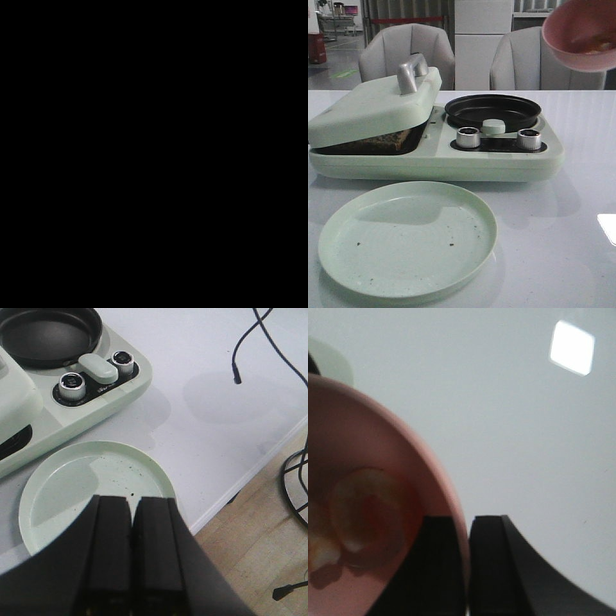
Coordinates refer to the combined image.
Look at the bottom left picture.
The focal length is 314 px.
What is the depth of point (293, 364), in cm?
60.3
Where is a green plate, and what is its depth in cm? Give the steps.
Location: (69, 481)
Endpoints: (19, 511), (157, 464)
Span in pixels = sqrt((157 - 19)^2 + (511 - 464)^2) = 146 px
True span ≈ 17.8 cm
Distance = focal length * true span / span in pixels = 314 * 17.8 / 146 = 38.3 cm
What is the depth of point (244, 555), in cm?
119.3
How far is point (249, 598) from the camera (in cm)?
110.4
